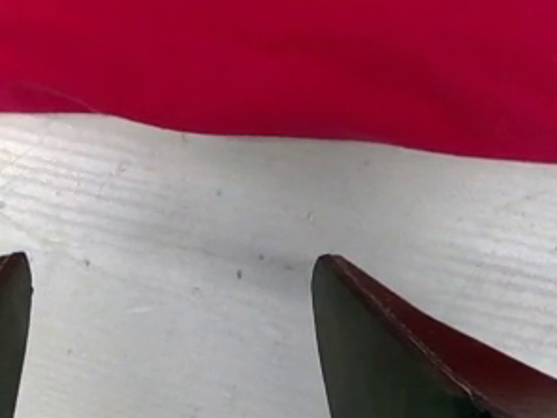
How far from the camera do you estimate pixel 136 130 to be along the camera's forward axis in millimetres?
209

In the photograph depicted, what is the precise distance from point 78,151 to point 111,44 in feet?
0.110

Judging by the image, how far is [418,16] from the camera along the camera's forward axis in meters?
0.191

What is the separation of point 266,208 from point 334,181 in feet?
0.066

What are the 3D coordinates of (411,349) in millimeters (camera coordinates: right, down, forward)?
(16, 18, 98)

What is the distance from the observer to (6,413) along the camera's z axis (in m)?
0.125

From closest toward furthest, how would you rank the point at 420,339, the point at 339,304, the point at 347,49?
the point at 420,339
the point at 339,304
the point at 347,49

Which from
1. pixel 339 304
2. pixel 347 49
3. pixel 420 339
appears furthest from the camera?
pixel 347 49

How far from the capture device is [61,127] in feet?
0.692

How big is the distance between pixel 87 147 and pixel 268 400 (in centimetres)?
9.1

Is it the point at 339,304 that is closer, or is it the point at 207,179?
the point at 339,304

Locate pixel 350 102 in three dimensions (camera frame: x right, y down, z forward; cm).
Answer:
(1.8, -2.8, 19.8)

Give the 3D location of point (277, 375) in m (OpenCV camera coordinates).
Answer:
(-0.001, 0.048, 0.219)

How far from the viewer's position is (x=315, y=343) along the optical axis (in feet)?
0.708

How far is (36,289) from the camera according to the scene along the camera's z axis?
8.77 inches

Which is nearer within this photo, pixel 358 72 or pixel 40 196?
pixel 358 72

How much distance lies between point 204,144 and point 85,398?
9.0 centimetres

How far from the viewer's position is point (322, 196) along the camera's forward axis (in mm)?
206

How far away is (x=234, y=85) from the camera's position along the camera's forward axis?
0.654 ft

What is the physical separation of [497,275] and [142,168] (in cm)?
10.1

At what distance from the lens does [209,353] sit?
0.221 metres

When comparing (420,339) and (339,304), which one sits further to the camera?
(339,304)
